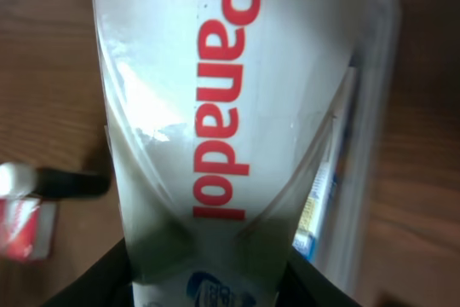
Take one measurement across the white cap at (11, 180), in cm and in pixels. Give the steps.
True size ≈ 2.9 cm
Edge pixels: (11, 163), (11, 196)
Size in the image = 196 - 163 = 33 px
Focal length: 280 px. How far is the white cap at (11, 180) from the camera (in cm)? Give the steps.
Depth = focal length * true size / size in the image = 280 * 2.9 / 33 = 24.6 cm
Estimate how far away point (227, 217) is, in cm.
6.4
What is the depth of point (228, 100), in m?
0.059
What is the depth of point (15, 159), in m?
0.398
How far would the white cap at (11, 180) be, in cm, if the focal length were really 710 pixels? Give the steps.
Depth = focal length * true size / size in the image = 710 * 2.9 / 33 = 62.4 cm
